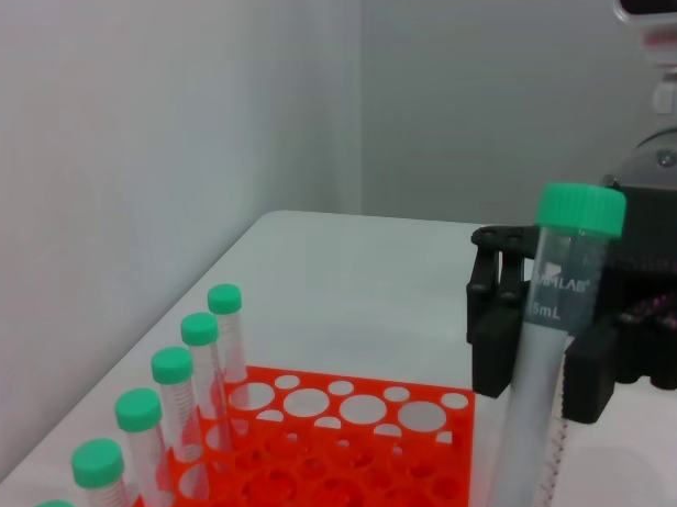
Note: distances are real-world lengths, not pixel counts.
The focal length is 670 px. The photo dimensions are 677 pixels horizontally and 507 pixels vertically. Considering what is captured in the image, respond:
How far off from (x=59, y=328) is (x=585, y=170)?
82.9 centimetres

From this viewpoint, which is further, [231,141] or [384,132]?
[384,132]

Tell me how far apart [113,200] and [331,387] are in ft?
0.744

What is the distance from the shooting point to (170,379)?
325mm

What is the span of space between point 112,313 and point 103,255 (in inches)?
2.02

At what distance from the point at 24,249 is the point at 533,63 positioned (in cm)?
80.3

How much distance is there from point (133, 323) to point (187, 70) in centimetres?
23.2

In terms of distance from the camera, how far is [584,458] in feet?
1.432

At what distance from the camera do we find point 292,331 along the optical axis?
0.578m

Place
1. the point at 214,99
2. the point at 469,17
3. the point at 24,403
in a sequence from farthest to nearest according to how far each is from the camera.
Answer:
the point at 469,17
the point at 214,99
the point at 24,403

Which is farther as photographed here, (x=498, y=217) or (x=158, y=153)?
(x=498, y=217)

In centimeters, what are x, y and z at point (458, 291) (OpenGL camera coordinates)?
(11.4, -3.6, -63.4)

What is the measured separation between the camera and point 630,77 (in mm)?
968

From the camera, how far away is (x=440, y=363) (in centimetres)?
53.4

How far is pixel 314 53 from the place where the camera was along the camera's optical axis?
917 millimetres

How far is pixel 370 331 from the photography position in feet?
1.894

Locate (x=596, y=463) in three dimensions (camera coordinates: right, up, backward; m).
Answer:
(0.164, -0.135, -0.432)

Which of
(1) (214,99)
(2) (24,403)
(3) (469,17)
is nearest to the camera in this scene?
(2) (24,403)

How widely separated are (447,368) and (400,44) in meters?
0.680

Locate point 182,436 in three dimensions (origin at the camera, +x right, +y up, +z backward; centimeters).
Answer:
(-8.0, -9.5, -34.7)

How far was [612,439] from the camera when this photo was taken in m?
0.452

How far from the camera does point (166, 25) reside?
569 millimetres
